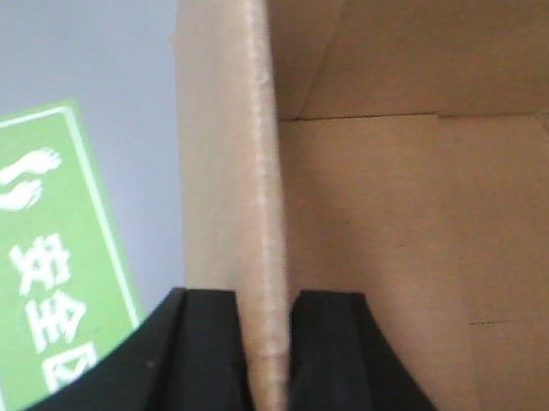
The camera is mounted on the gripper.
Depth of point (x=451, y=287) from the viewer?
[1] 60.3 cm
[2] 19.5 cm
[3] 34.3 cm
[3] 34.3 cm
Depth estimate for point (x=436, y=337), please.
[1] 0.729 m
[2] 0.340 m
[2] 0.340 m
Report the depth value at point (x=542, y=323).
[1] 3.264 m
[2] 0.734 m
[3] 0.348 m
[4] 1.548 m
[3] 0.348 m
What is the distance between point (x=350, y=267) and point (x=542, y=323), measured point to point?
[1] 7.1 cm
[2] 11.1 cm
[2] 11.1 cm
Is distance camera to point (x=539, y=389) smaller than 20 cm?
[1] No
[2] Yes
[1] No
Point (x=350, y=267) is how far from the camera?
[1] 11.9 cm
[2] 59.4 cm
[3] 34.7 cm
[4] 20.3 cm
[3] 34.7 cm
